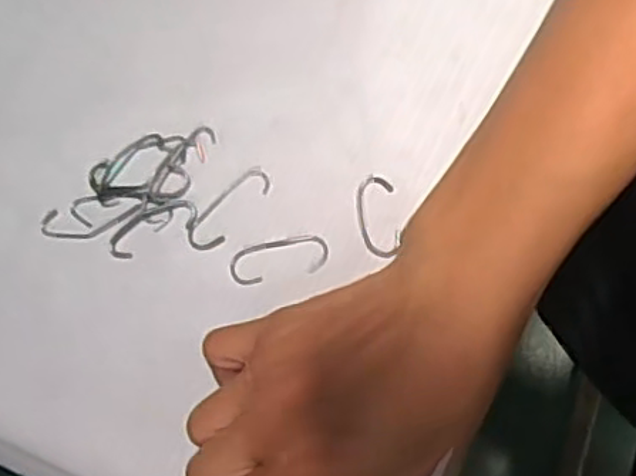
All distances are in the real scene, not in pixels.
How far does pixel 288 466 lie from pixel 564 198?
0.116 meters

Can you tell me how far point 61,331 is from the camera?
1.137 ft

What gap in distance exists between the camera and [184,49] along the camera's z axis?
386mm

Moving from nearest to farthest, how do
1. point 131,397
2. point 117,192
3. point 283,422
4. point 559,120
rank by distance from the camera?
1. point 559,120
2. point 283,422
3. point 131,397
4. point 117,192

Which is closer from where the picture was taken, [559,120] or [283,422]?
[559,120]

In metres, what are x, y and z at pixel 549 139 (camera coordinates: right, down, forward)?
(0.067, -0.029, 0.231)

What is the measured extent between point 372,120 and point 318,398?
0.495 ft

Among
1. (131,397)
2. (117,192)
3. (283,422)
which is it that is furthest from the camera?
(117,192)

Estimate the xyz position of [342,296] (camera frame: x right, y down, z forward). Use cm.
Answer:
(0.8, 2.0, 27.5)

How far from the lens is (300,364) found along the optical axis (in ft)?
0.860

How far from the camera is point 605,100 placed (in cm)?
22.4

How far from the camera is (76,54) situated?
0.394 metres

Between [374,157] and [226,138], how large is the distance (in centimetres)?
6.6

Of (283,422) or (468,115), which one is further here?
(468,115)

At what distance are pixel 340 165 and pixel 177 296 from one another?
8.8 cm

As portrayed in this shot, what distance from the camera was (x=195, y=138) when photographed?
371mm

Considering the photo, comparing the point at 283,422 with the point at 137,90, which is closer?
the point at 283,422

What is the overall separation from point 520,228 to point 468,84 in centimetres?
14.4

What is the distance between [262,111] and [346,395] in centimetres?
16.2

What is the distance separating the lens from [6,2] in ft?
1.336

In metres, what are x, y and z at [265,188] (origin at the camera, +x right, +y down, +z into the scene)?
(-0.022, -0.021, 0.360)

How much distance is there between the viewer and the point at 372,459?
24.8 cm

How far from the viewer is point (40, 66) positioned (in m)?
0.396
